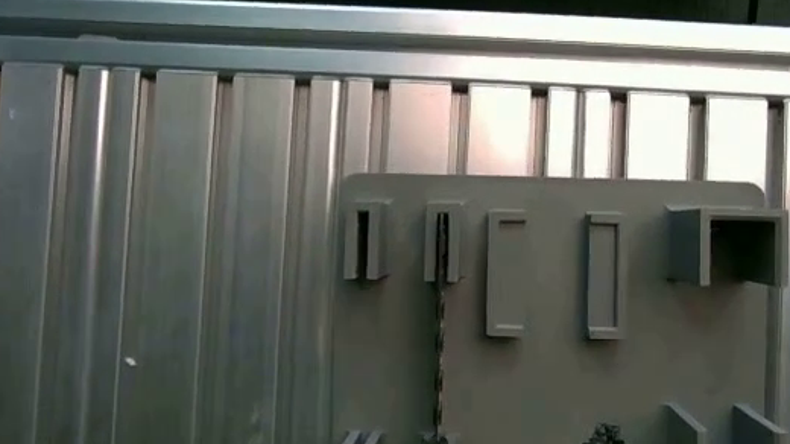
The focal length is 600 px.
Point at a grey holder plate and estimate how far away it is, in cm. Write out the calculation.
Position in the image: (575, 333)
Edge pixels: (335, 364), (764, 372)
Size in the image = sqrt((764 - 335)**2 + (372 - 364)**2) = 429 px
Real size ~ 20.8 cm
Depth = focal length * real size / size in the image = 600 * 20.8 / 429 = 29.1 cm
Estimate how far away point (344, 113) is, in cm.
30.1
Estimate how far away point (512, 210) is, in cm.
28.3
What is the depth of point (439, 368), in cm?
28.7
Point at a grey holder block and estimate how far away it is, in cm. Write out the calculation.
Position in the image: (757, 237)
Edge pixels: (669, 247), (786, 247)
Size in the image = 786 - 669 = 117 px
Real size ~ 5.0 cm
Depth = focal length * real size / size in the image = 600 * 5.0 / 117 = 25.6 cm
